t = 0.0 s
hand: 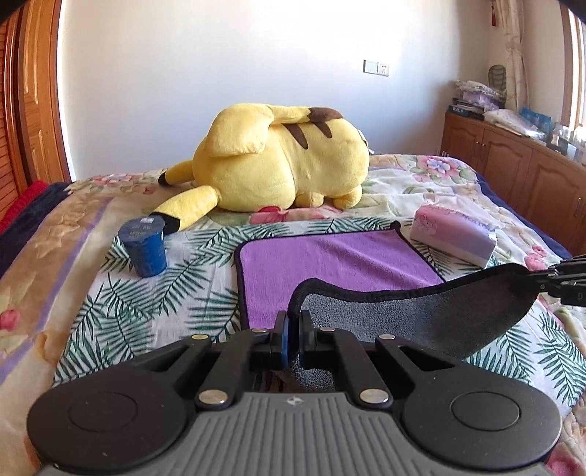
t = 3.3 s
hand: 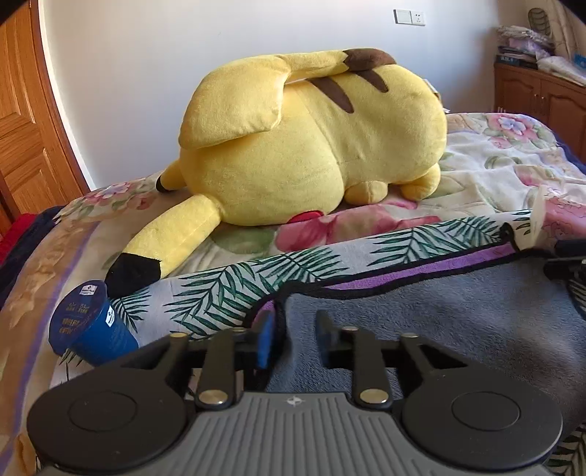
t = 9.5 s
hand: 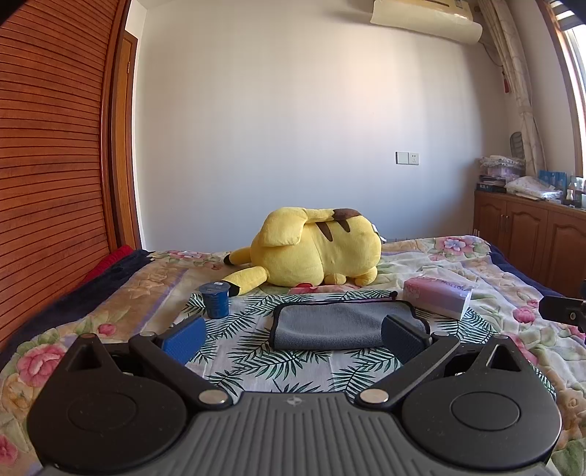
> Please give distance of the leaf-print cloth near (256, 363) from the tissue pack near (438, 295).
15.5 in
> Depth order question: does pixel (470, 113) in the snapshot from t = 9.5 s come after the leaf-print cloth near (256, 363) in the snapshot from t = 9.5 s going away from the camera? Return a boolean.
True
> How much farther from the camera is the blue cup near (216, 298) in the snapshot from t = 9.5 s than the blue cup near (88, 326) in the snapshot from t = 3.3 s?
15.3 in
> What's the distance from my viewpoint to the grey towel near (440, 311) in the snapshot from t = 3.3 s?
7.0 in
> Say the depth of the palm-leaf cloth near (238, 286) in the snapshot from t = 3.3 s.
9.7 in
